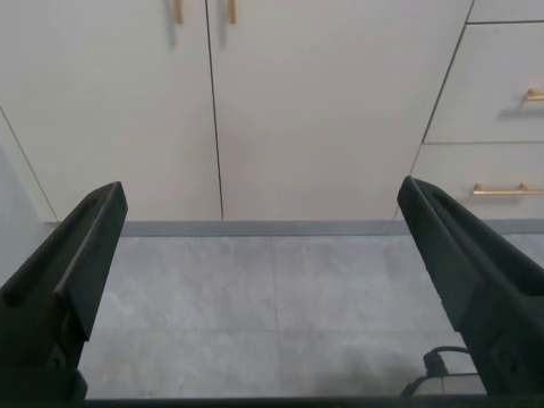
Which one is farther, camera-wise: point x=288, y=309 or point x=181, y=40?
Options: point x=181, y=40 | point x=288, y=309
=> point x=288, y=309
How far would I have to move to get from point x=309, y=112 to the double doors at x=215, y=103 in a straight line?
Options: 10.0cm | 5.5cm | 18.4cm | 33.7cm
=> 18.4cm
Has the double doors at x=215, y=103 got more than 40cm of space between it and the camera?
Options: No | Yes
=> Yes
